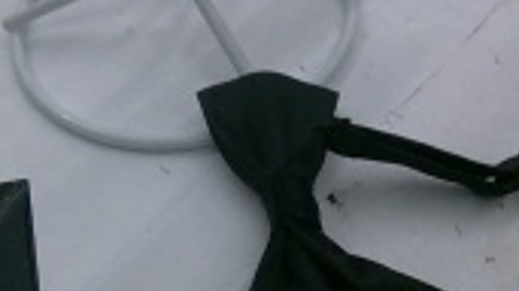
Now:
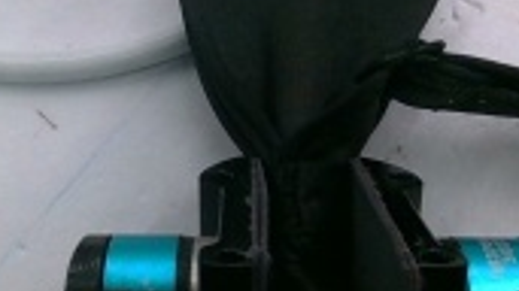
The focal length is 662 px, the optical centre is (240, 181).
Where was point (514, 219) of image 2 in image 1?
[421, 218]
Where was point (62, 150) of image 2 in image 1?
[173, 184]
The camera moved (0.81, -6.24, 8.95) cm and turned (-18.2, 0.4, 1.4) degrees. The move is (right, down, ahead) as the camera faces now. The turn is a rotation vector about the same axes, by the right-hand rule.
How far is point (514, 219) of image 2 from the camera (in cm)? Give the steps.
In image 1: (421, 218)
Lens distortion: small
With the camera's turn undone = (421, 218) rotated by (18.2, -0.4, -1.4) degrees = (420, -1)
Disparity in y = -1 - 219 = -220 px
Pixels from centre = -1 - 181 = -182 px
Depth = (focal length * move down - pixels from centre * move ahead) / disparity = (662 * (-6.24) - (-182) * 8.95) / (-220) = (-4130.88 - (-1628.9)) / (-220) = -2501.98 / (-220) = 11.4 cm
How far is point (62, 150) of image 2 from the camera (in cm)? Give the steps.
In image 1: (173, 184)
Lens distortion: small
With the camera's turn undone = (173, 184) rotated by (18.2, -0.4, -1.4) degrees = (162, -32)
Disparity in y = -32 - 150 = -182 px
Pixels from centre = -32 - 181 = -213 px
Depth = (focal length * move down - pixels from centre * move ahead) / disparity = (662 * (-6.24) - (-213) * 8.95) / (-182) = (-4130.88 - (-1906.35)) / (-182) = -2224.53 / (-182) = 12.2 cm
